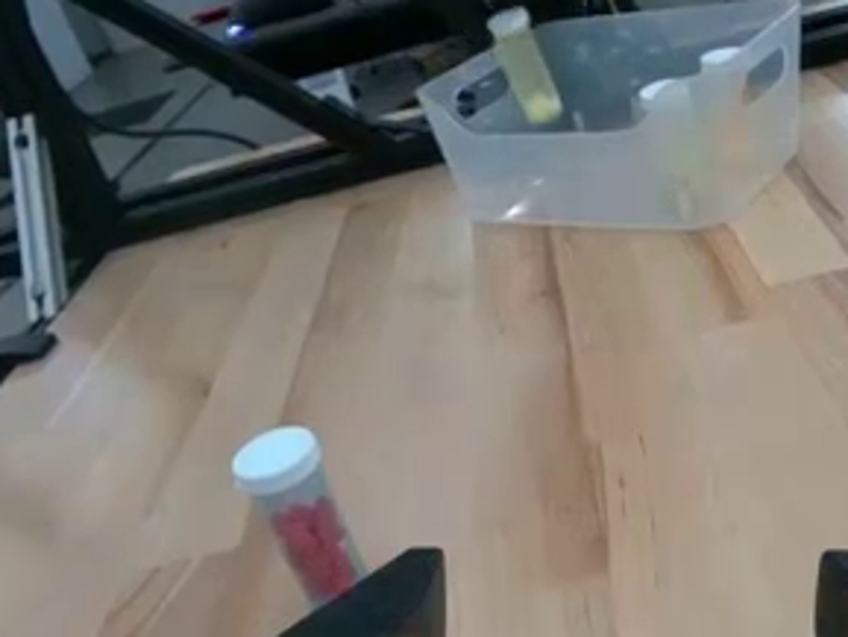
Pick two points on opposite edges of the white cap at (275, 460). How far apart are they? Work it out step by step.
True size ≈ 2.6 cm
Endpoints: (236, 476), (318, 444)
Size in pixels = √((318 − 236)² + (476 − 444)²) = 88 px
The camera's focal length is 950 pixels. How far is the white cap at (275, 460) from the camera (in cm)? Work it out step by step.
Depth = focal length × true size ÷ size in pixels = 950 × 2.6 ÷ 88 = 28.1 cm
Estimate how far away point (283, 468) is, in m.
0.29
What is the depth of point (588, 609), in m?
0.29
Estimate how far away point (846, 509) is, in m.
0.30
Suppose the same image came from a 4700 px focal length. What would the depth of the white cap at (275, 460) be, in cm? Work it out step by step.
Depth = focal length × true size ÷ size in pixels = 4700 × 2.6 ÷ 88 = 138.9 cm
